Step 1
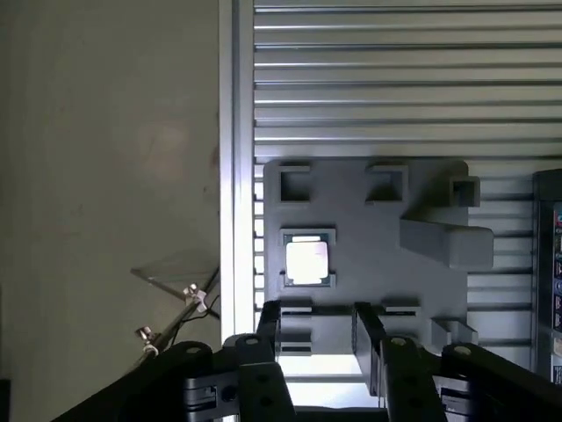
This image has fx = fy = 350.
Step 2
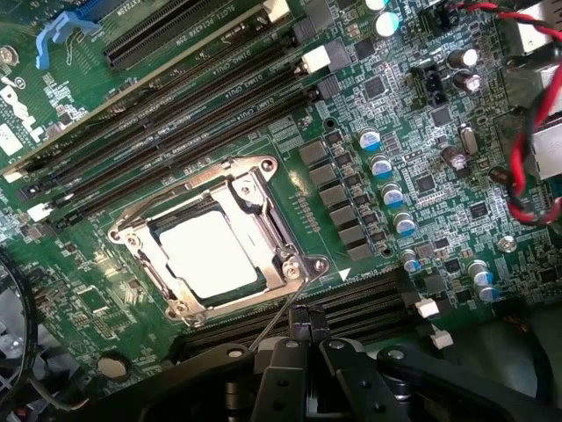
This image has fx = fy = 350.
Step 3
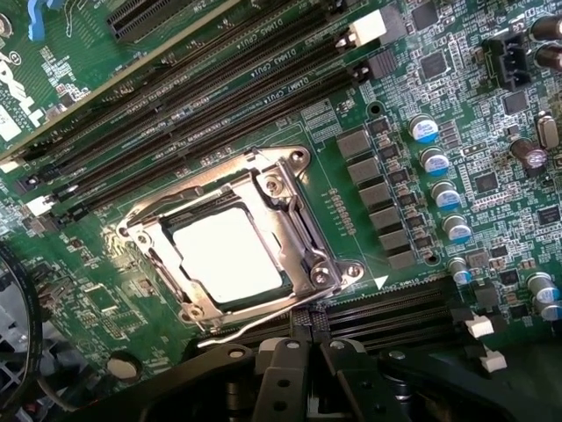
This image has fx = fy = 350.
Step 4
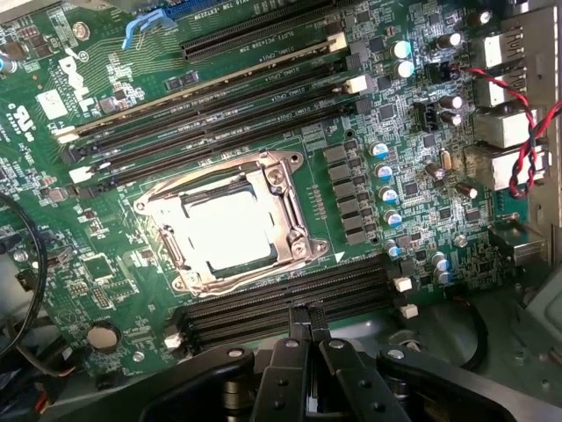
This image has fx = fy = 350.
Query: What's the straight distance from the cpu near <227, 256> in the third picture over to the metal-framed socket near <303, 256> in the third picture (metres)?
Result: 0.033 meters
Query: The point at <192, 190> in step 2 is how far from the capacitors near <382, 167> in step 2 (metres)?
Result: 0.087 meters
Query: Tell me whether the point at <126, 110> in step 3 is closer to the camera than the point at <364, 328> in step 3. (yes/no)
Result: yes
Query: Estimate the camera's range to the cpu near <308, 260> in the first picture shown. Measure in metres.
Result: 0.348 meters
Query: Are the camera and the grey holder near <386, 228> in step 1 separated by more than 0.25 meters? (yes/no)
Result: yes
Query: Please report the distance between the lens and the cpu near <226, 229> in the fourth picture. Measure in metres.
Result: 0.199 meters
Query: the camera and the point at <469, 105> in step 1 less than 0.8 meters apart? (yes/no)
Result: yes
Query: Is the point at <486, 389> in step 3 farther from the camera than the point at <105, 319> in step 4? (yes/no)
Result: no
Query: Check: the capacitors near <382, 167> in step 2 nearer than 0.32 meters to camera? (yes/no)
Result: yes
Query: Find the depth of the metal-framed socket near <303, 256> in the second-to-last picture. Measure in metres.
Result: 0.145 meters
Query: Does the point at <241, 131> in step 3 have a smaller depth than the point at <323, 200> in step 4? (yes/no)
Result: yes
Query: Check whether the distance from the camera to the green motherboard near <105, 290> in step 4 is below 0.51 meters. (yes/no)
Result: yes
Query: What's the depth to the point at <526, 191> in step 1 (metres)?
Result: 0.365 meters
